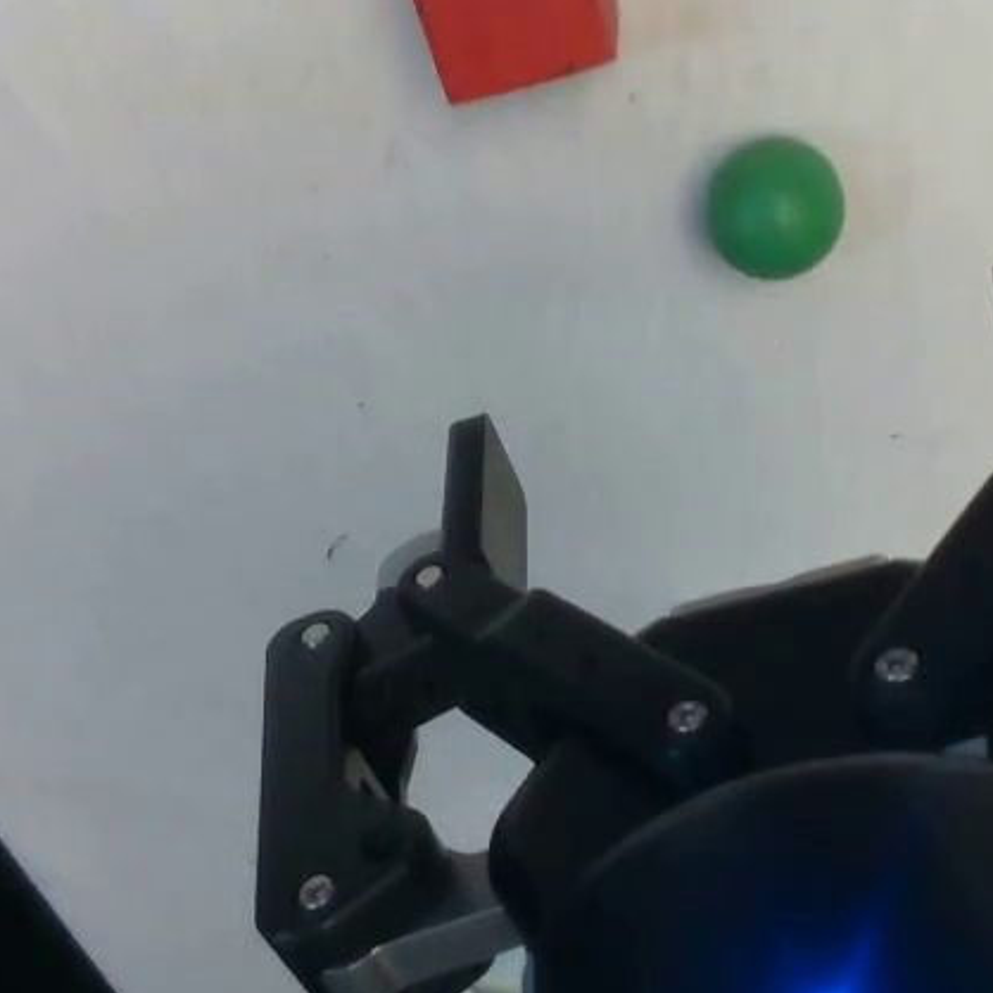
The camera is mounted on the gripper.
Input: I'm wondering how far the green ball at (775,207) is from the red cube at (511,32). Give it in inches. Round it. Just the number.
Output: 4
